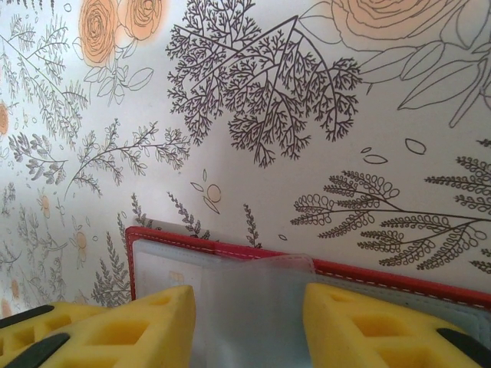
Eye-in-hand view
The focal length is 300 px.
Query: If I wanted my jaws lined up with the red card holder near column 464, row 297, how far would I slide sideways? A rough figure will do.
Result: That's 51 millimetres right.
